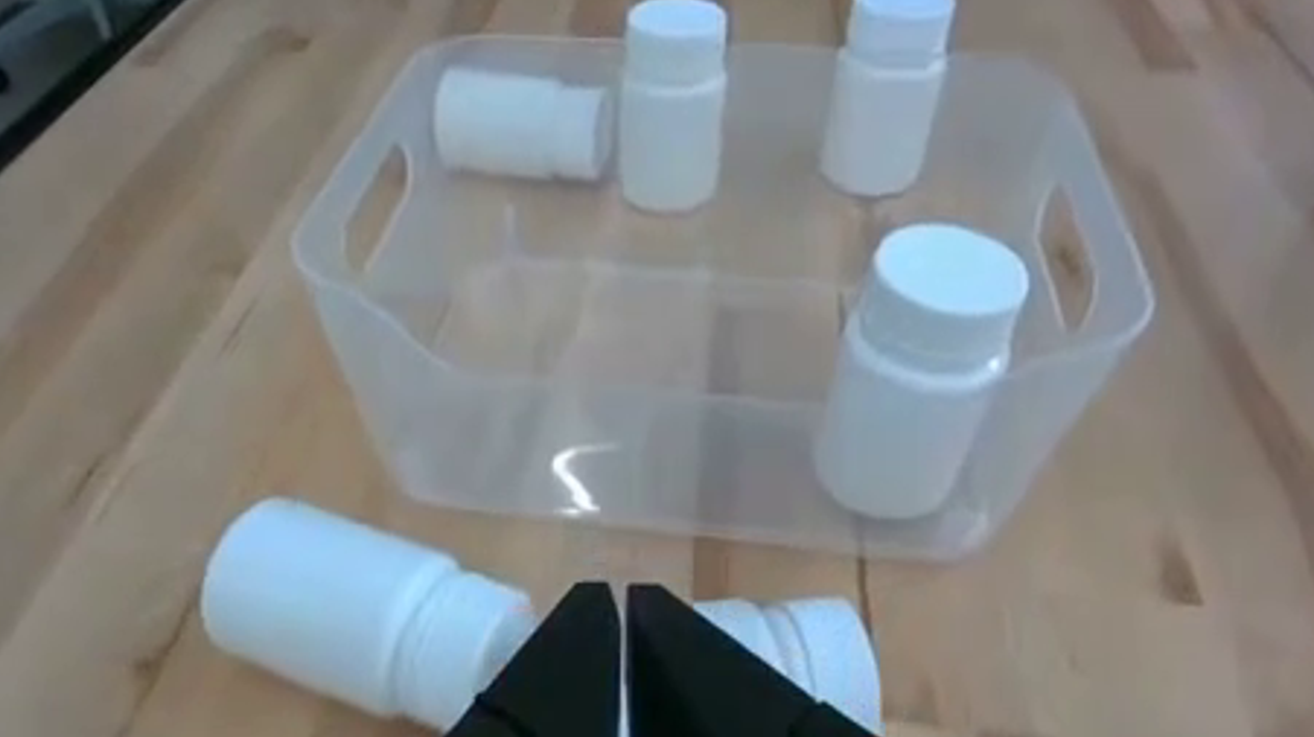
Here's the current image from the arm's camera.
Tip to tip, the bottle at (925, 342) measures about 8 cm.
The estimated width of the bottle at (925, 342) is 4 cm.
The Euclidean distance from the bottle at (925, 342) to the white cap at (674, 24) measures 18 cm.
When the bottle at (925, 342) and the white cap at (674, 24) are compared by distance to the camera, the closer is the bottle.
